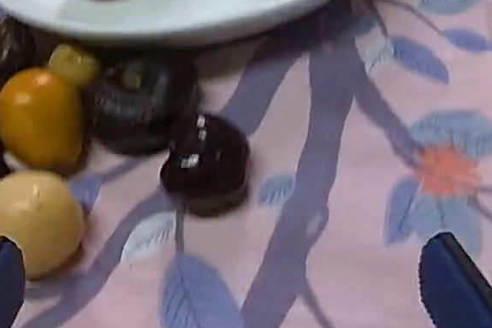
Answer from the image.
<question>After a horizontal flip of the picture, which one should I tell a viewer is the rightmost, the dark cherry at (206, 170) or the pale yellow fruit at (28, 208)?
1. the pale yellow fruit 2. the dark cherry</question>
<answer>1. the pale yellow fruit</answer>
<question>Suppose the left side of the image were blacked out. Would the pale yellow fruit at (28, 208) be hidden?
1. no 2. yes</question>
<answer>2. yes</answer>
